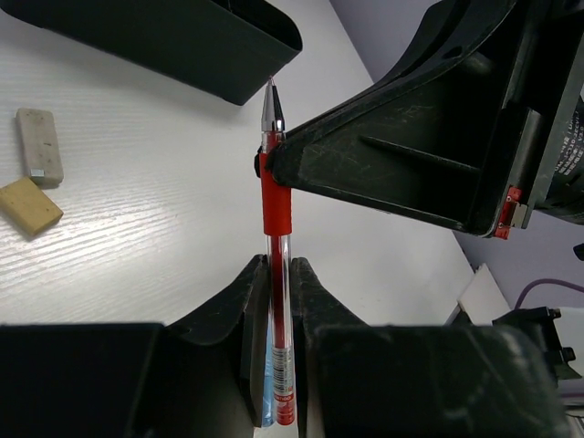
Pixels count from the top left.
Q: the spot at 503,222 or the spot at 436,228 nearer to camera
A: spot at 503,222
Q: the spot at 265,115 or the spot at 287,94 nearer to camera
A: spot at 265,115
Q: the spot at 36,227 or the spot at 440,339 nearer to camera
A: spot at 440,339
Q: what is distance between the spot at 265,115 and the spot at 410,73
Answer in centimetres. Number only.
A: 5.8
Q: How far is the spot at 287,94 from the spot at 503,222? Answer in centimetres. Number only.
A: 40.5
